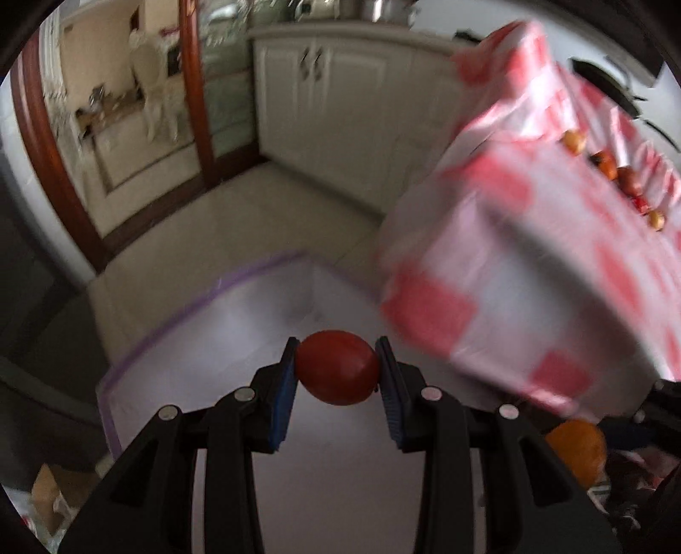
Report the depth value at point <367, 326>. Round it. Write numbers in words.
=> nine inches
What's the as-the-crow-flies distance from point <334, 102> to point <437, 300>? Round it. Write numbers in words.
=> thirty-seven inches
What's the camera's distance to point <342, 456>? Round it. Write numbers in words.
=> nine inches
